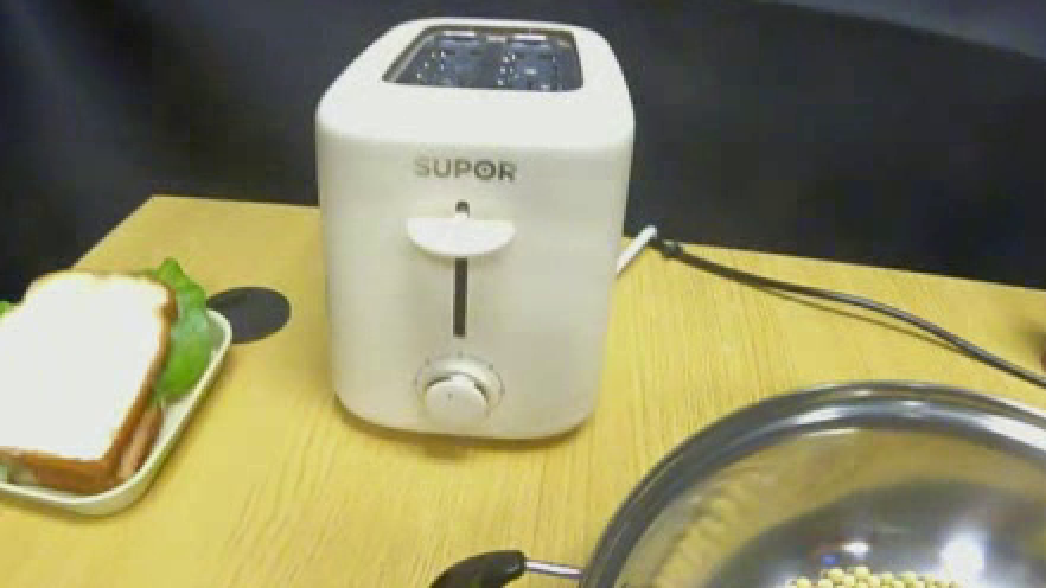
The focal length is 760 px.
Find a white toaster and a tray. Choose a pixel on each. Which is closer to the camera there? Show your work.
White toaster: pixel (477, 107), depth ≈ 26.2 cm
Tray: pixel (171, 416), depth ≈ 30.7 cm
Comparison: 26.2 < 30.7
Closer: white toaster
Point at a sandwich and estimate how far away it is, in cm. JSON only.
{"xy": [46, 416], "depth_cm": 26.7}
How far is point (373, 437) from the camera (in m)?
0.324
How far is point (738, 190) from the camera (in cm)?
58.5
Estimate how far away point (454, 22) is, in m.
0.405
